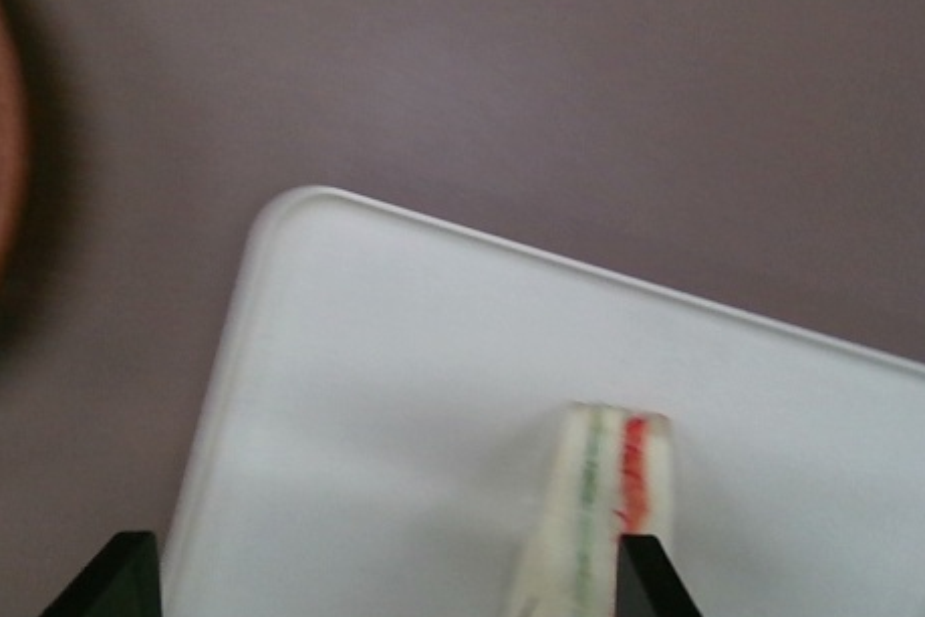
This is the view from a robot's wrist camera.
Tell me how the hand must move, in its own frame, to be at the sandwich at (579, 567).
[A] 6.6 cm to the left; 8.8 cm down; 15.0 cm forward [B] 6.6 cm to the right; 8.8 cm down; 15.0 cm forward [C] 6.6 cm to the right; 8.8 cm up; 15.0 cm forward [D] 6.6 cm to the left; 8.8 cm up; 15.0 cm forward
[B] 6.6 cm to the right; 8.8 cm down; 15.0 cm forward
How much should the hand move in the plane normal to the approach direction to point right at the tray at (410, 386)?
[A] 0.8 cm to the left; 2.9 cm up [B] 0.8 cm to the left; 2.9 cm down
[B] 0.8 cm to the left; 2.9 cm down
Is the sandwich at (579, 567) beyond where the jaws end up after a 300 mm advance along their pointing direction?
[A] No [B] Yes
[A] No
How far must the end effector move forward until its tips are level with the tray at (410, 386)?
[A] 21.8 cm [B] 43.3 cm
[A] 21.8 cm
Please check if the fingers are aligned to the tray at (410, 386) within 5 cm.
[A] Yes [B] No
[A] Yes
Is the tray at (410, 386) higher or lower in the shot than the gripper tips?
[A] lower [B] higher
[B] higher
